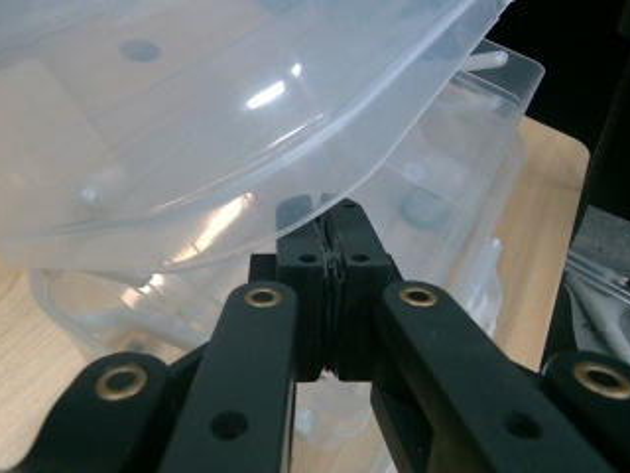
Query: distance from camera to pixel 495,233?
Result: Approximately 42.2 cm.
Query: Find the distance between pixel 424,152 and the camera.
Result: Approximately 47.7 cm.
Query: distance from camera to pixel 113,343?
Result: Approximately 27.6 cm.
Query: Would you say pixel 424,328 sits under 10 cm away from the camera? Write 1 for yes and 0 for no.
Result: 1
